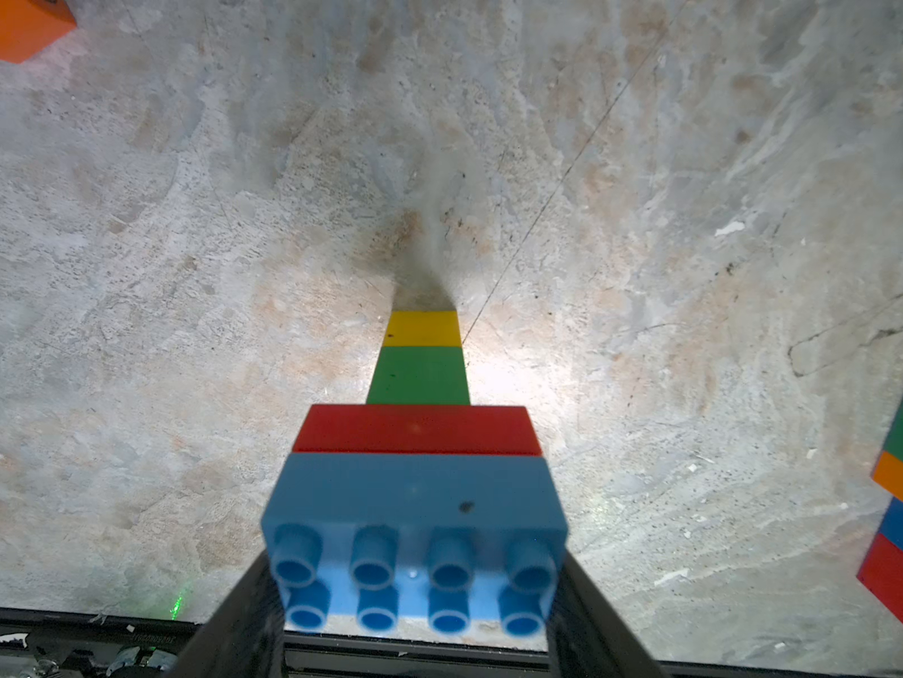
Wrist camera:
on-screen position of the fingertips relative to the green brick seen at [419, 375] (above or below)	Below.
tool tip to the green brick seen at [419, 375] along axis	5.4 cm.
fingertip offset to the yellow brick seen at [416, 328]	0.1 cm right, 2.0 cm up and 8.9 cm forward.
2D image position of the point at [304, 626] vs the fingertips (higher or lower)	Lower.
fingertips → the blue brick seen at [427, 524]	2.7 cm.
